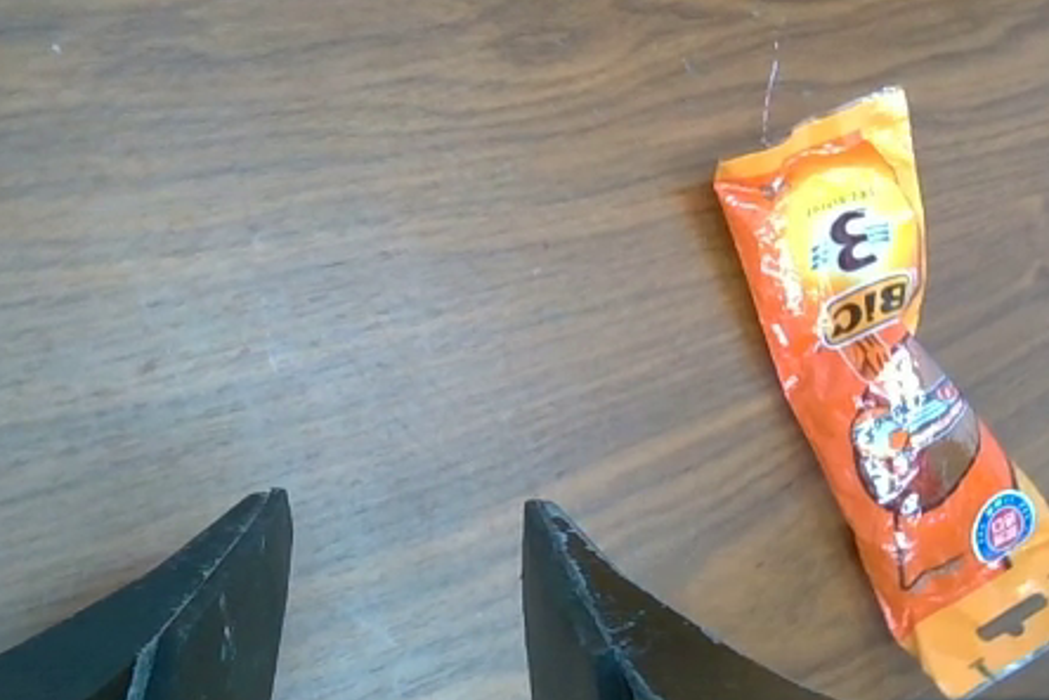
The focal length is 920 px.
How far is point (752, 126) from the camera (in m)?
0.308
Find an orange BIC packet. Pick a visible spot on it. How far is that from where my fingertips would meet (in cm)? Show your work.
Where the fingertips would meet: pixel (403, 522), depth ≈ 14.8 cm
Orange BIC packet: pixel (984, 580), depth ≈ 29.1 cm
Forward = object depth − fingertip depth = 29.1 − 14.8 = 14.3 cm
Right of the fingertips ≈ 17.7 cm
Down from the fingertips ≈ 4.3 cm
Straight-line distance = √(forward² + right² + down²) = √(14.3² + 17.7² + 4.3²) = 23.2 cm
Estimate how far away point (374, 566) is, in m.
0.233
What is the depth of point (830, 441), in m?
0.285
